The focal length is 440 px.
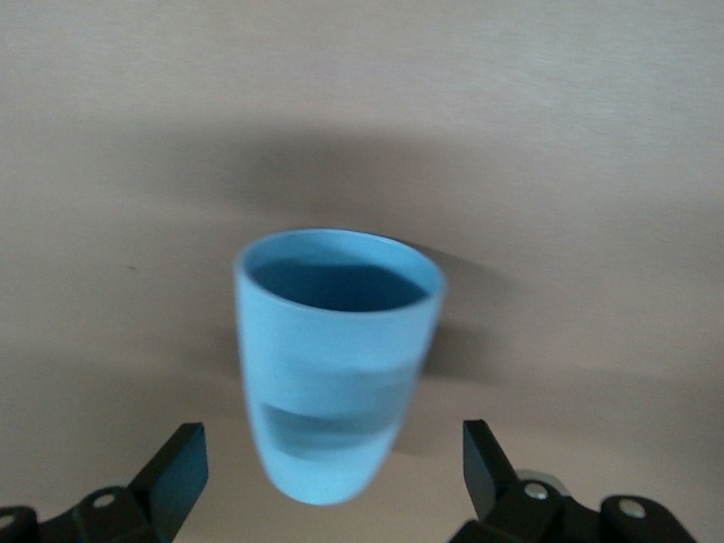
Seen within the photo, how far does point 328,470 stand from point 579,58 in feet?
0.624

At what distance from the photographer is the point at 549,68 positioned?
0.168 metres

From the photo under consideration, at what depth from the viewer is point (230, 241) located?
0.699 ft

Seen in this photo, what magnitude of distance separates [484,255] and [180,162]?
14.7 centimetres

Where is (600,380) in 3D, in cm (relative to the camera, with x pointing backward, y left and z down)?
(-20.7, -11.2, 5.1)

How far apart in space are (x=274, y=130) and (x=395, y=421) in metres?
0.136

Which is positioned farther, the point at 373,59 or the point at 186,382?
the point at 186,382

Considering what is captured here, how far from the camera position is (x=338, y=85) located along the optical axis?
182mm

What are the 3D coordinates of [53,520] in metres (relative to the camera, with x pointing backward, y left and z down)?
(-0.106, 0.076, 0.060)

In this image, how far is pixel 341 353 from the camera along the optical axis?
0.496 feet

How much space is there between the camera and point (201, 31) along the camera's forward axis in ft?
0.602

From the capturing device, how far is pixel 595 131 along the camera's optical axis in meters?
0.173

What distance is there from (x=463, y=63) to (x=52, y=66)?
18.4cm

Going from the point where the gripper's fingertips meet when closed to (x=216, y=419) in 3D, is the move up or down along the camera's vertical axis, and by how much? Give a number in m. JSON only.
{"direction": "down", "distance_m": 0.024}

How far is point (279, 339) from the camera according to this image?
0.507 ft

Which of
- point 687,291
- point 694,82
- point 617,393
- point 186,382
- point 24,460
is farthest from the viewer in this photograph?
point 24,460

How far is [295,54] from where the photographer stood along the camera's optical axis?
0.181m

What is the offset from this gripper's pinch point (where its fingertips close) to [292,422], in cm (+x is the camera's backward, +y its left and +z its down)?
(-0.5, 1.7, -0.2)

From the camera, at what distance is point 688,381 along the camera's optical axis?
201 millimetres

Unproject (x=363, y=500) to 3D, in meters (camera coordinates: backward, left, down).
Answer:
(-0.254, 0.001, 0.133)

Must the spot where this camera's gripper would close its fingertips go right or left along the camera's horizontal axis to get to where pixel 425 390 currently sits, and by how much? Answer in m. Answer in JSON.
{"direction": "right", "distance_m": 0.042}

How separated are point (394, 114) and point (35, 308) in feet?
0.738

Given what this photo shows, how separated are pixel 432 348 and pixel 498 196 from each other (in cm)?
7.9

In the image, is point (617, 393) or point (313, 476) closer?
point (313, 476)

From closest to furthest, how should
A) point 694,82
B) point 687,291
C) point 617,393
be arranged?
point 694,82 < point 687,291 < point 617,393

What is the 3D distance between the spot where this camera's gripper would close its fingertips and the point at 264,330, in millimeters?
47
